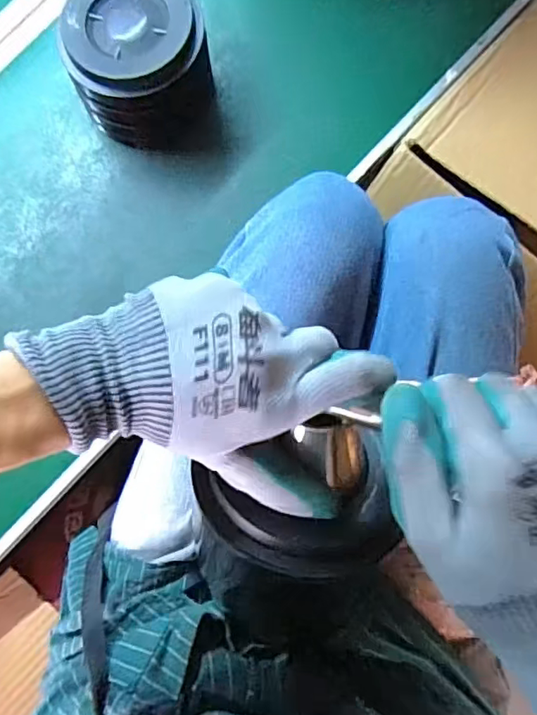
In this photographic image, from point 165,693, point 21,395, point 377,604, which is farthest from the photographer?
point 377,604

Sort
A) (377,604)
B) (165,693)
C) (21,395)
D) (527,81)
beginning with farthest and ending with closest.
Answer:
1. (527,81)
2. (377,604)
3. (165,693)
4. (21,395)

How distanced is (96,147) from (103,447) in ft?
0.94

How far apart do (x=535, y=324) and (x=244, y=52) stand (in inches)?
15.02

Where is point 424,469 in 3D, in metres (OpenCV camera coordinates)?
(0.064, 0.047, 0.233)

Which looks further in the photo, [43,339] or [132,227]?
[132,227]

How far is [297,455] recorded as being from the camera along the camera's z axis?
0.28 m

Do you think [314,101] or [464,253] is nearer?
[464,253]

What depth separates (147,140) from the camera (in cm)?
53.5

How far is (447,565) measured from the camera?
9.24 inches

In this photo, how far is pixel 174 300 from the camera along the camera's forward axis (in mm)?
258

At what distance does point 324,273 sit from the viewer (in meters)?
0.39

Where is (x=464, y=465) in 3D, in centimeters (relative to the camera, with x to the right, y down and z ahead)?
(8.0, 4.4, 23.1)

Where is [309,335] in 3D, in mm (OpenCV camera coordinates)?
(20, -11, 273)

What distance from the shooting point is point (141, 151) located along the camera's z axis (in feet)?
1.77

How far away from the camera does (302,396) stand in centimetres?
24.6

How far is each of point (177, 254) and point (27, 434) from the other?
32.0 centimetres

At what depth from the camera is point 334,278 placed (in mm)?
390

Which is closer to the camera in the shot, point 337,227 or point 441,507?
point 441,507

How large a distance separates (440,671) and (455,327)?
0.761ft

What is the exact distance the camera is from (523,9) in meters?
0.54

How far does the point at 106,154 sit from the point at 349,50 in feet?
0.86

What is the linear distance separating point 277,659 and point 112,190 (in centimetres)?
42.6
